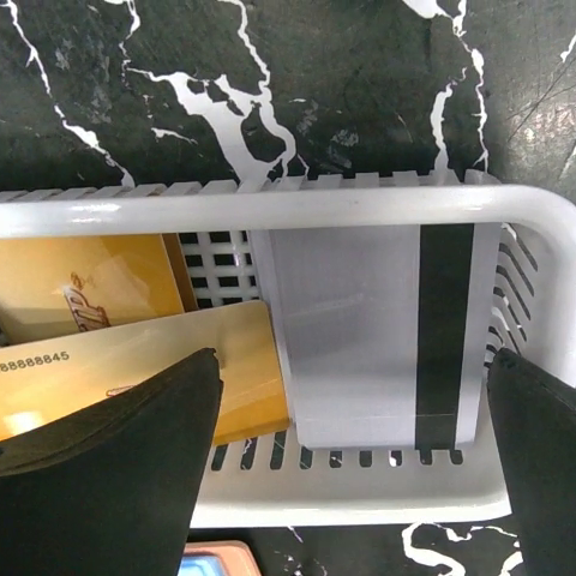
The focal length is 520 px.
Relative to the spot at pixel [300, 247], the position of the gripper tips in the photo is lower.
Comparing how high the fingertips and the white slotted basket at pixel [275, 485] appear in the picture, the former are higher.
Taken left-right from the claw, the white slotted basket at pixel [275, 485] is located 0.025 m to the left.
